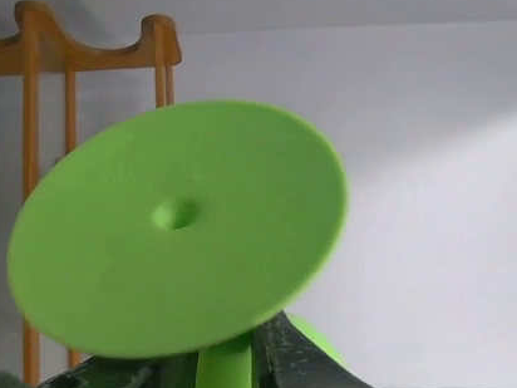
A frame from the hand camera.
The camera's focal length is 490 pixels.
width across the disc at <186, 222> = 0.073 meters
